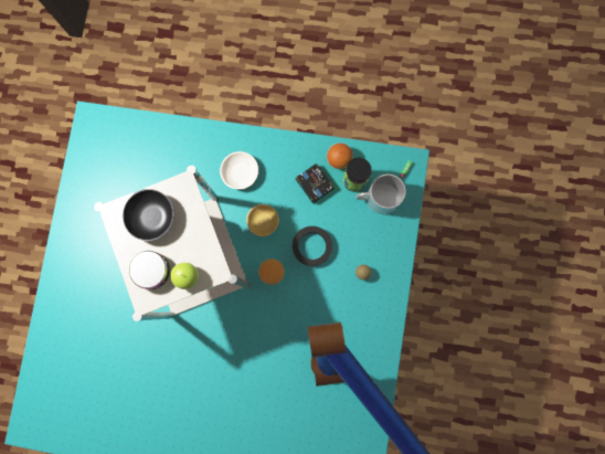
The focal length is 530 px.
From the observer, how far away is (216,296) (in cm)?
144.9

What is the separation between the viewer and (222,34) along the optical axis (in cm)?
239.1

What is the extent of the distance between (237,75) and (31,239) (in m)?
1.167

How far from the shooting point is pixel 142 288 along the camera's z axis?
3.776 ft

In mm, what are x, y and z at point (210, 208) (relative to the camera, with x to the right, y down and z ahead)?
(-263, -54, 1489)

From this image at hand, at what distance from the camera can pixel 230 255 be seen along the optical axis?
1.467 meters

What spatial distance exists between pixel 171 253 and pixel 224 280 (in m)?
0.135

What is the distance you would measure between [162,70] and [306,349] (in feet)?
5.050

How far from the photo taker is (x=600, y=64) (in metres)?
2.344

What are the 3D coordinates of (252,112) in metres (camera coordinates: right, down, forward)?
(-0.223, -0.505, 2.333)

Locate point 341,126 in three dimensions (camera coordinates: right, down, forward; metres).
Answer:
(0.166, -0.434, 2.317)

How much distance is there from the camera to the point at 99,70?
2374 millimetres

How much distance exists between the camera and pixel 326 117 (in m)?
2.324

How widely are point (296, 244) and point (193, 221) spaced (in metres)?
0.368

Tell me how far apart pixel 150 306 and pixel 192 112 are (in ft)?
4.540

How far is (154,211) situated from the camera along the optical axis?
117.4 centimetres

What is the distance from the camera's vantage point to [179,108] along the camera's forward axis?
2340mm

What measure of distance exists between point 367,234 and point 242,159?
0.412m
